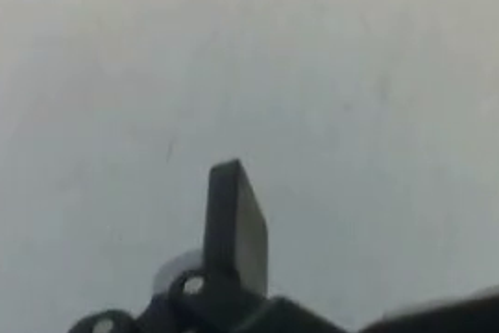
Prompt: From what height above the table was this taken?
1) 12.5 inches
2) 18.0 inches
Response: 2) 18.0 inches

